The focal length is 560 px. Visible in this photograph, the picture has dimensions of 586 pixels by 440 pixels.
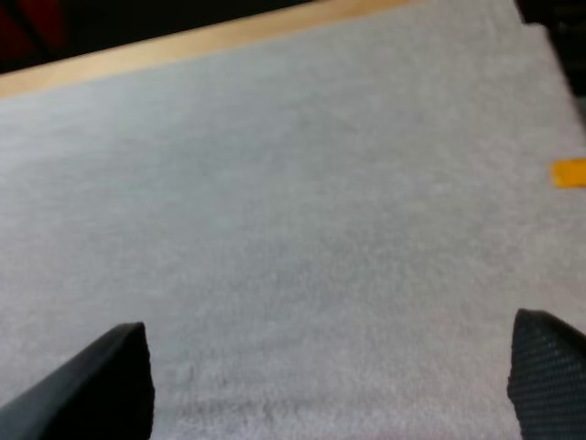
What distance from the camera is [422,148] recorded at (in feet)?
1.757

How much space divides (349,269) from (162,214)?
210mm

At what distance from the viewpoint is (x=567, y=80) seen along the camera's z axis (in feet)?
1.792

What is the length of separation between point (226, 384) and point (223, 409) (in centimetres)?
1.9

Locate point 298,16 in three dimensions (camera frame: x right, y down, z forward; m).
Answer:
(-0.002, -0.269, 0.713)

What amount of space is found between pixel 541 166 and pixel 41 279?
0.483m

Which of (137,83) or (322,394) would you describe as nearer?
(322,394)

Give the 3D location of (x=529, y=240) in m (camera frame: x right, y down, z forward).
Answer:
(0.185, 0.010, 0.451)

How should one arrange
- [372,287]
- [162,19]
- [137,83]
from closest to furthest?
[372,287] < [137,83] < [162,19]

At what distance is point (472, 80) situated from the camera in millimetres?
573

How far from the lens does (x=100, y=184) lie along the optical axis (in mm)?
620

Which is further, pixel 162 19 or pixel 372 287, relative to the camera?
pixel 162 19

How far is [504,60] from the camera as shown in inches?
22.76

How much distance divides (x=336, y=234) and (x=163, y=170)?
22.2 centimetres

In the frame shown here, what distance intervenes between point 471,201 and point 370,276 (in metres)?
0.112

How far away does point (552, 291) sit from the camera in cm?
42.2

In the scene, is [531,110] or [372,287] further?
[531,110]

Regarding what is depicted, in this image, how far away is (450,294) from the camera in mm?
439

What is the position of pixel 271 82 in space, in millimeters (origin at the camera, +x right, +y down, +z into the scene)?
(-33, -170, 649)

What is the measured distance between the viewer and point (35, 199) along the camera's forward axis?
2.076ft

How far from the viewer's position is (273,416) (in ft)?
1.362

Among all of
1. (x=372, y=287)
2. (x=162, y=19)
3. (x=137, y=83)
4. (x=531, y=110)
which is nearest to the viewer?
(x=372, y=287)

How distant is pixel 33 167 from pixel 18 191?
3.6 cm
